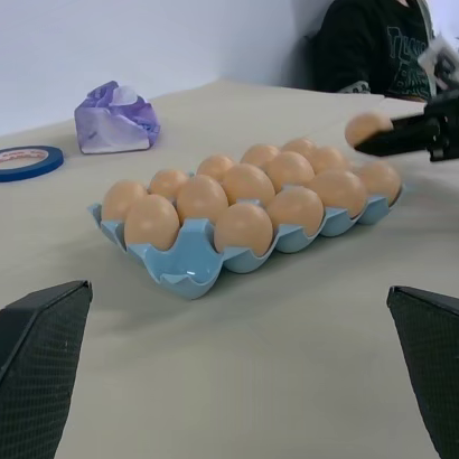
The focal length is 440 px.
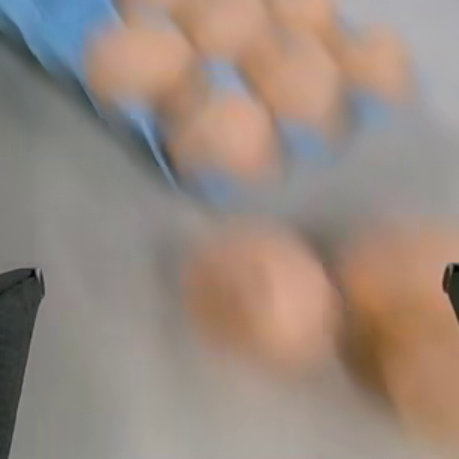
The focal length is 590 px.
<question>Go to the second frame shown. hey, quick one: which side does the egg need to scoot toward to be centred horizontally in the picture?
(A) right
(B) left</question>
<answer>A</answer>
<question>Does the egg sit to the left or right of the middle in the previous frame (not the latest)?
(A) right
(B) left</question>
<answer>B</answer>
